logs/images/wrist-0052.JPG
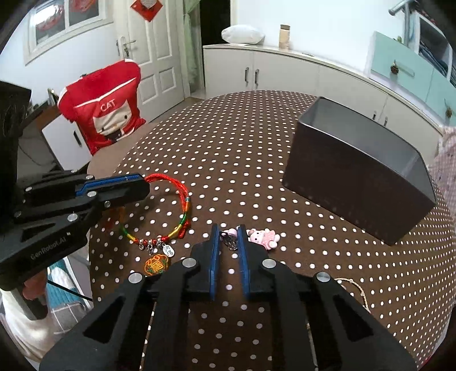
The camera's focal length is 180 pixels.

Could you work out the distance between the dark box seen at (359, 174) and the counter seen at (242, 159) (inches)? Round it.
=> 5 inches
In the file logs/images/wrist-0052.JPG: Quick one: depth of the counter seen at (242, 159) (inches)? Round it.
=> 7 inches
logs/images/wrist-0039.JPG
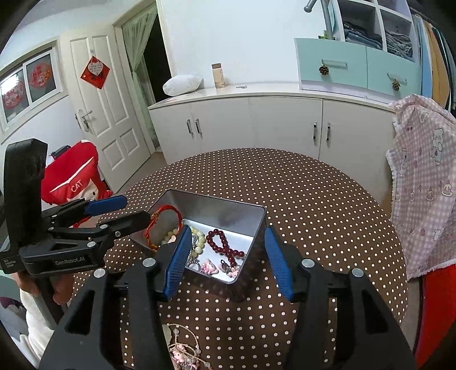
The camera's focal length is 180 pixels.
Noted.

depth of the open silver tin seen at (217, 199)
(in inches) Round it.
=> 8 inches
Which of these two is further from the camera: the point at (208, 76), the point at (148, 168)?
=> The point at (148, 168)
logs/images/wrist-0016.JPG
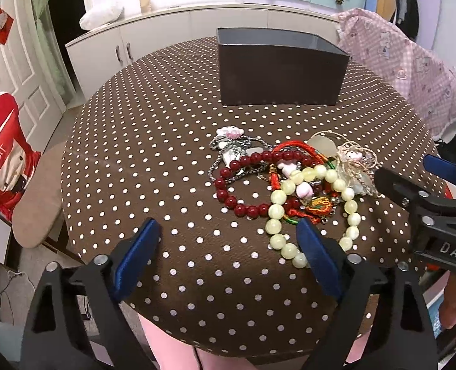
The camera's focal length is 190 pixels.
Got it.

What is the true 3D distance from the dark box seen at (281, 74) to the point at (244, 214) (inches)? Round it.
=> 5 inches
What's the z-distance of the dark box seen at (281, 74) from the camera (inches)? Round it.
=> 6 inches
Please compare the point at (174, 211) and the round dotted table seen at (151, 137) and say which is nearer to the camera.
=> The point at (174, 211)
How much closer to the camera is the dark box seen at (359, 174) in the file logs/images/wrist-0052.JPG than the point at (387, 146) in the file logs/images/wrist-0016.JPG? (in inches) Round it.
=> 2 inches
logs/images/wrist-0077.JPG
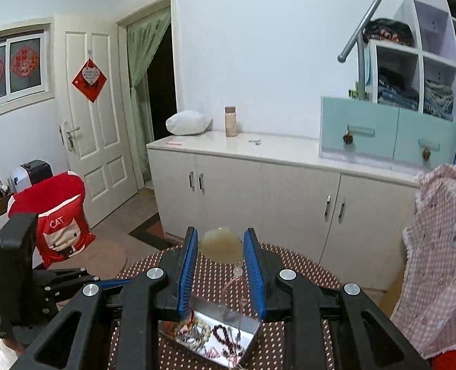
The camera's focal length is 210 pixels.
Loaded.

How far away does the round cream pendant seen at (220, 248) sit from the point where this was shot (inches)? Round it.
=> 5 inches
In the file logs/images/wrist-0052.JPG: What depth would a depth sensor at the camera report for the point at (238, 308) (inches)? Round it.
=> 4 inches
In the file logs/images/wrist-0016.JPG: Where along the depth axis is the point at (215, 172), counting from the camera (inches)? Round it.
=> 6 inches
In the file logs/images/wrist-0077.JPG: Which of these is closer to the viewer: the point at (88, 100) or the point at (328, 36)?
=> The point at (328, 36)
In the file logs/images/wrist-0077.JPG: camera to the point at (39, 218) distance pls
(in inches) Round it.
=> 28 inches
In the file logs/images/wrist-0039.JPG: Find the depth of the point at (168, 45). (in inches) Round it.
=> 46 inches
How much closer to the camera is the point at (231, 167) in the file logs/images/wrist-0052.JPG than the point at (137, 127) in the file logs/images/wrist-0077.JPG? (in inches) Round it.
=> 80 inches
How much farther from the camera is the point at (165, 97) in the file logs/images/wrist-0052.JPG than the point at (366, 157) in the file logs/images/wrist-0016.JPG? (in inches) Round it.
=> 63 inches
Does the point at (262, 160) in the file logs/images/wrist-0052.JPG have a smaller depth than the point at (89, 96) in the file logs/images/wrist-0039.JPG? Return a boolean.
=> True
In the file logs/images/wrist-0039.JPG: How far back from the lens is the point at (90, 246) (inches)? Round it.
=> 3 inches
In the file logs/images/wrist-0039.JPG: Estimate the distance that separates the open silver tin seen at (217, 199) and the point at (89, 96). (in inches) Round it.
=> 74 inches
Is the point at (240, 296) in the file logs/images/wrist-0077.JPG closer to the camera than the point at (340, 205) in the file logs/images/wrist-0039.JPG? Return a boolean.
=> False
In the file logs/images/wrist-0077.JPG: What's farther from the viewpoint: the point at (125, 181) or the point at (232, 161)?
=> The point at (125, 181)
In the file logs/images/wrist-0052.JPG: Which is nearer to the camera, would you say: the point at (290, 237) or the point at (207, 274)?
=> The point at (207, 274)
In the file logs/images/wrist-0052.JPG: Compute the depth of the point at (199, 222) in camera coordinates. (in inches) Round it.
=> 5 inches
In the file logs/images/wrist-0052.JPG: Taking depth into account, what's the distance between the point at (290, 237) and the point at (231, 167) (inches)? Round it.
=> 4 inches
